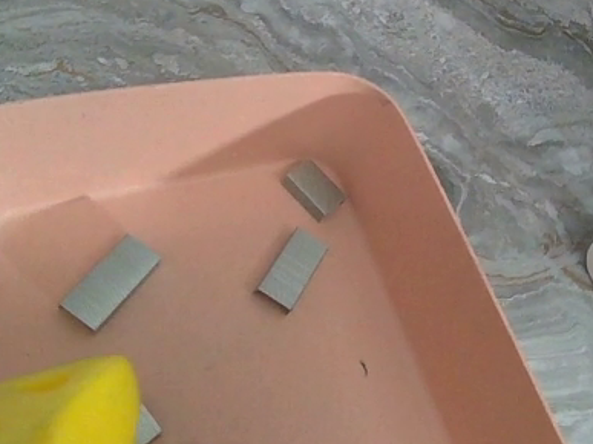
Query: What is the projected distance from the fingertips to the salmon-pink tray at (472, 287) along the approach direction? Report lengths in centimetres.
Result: 7.5 centimetres
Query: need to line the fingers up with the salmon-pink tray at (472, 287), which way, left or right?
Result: Right
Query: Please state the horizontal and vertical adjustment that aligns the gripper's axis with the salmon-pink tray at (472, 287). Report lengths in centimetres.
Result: Right by 2.5 centimetres, down by 3.6 centimetres
